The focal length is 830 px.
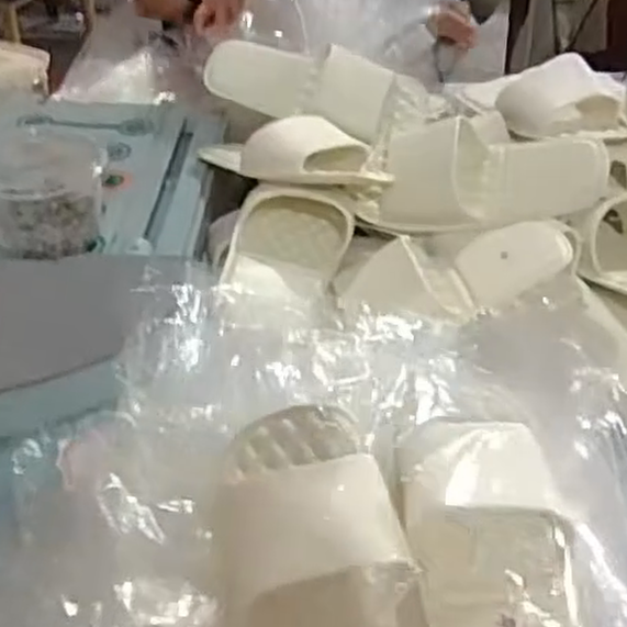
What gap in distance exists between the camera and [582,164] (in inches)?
26.41

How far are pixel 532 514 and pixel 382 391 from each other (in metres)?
0.117

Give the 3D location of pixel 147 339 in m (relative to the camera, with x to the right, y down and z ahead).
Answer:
(-0.101, 0.015, 0.517)

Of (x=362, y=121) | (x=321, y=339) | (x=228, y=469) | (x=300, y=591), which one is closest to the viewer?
(x=300, y=591)

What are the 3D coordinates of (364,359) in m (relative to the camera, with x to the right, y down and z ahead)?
(0.033, 0.029, 0.551)

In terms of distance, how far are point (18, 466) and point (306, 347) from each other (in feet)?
0.638

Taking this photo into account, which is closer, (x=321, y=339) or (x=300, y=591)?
(x=300, y=591)

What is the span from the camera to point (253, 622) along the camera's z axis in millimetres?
443

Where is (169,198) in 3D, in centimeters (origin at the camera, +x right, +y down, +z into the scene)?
(-13.5, -10.9, 78.0)

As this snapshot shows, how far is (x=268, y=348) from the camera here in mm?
547

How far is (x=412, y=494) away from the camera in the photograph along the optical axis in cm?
49.0

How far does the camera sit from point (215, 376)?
20.57 inches

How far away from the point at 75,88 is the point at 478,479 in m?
0.772

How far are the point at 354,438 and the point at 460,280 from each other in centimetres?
19.6

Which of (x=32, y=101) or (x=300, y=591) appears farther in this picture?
(x=32, y=101)

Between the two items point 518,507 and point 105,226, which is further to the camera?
point 105,226

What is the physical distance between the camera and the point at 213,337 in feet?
1.724

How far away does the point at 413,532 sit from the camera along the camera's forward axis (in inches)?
18.91

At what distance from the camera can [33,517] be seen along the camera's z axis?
1.751 feet

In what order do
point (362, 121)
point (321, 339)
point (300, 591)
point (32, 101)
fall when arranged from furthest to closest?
1. point (32, 101)
2. point (362, 121)
3. point (321, 339)
4. point (300, 591)

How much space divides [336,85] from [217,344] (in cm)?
34.2

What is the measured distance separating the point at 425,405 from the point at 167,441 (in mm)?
160

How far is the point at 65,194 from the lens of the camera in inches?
26.38
